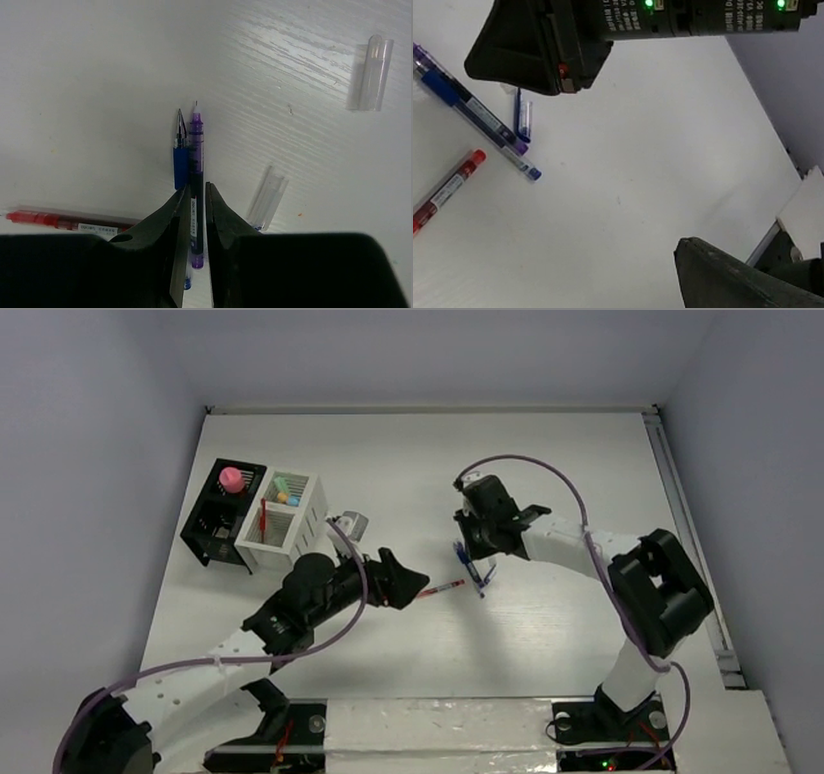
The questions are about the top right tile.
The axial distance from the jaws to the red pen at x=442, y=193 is 10.8 centimetres.
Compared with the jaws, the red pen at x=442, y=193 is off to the left.
